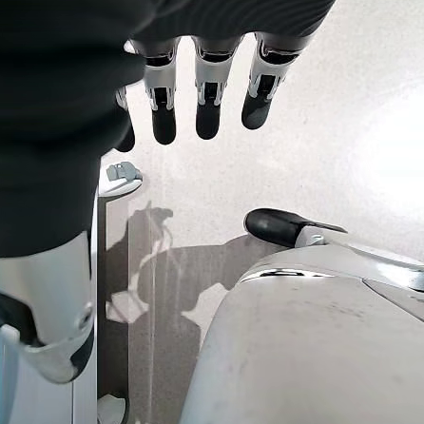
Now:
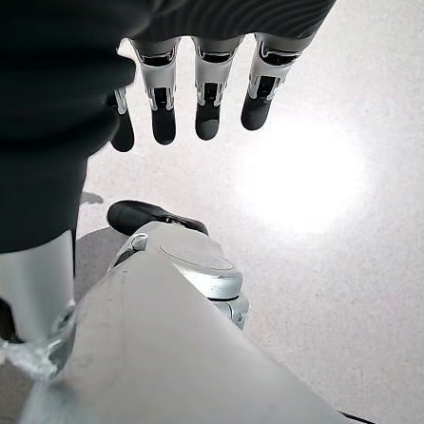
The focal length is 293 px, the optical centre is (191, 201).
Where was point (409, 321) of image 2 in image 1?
out of view
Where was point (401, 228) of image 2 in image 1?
out of view
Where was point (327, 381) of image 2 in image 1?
out of view
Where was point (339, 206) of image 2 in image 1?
out of view
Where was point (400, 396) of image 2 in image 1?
out of view
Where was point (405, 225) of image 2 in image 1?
out of view
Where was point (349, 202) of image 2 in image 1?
out of view
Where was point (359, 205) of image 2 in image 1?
out of view
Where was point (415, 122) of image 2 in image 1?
out of view
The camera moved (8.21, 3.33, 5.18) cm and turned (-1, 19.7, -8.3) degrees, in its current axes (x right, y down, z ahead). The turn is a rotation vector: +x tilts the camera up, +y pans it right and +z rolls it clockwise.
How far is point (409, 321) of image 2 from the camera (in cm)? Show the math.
In image 1: out of view, so can't triangulate
Estimated depth ~ 59.9 cm
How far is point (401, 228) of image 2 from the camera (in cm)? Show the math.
In image 1: out of view, so can't triangulate
Estimated depth ~ 60.3 cm
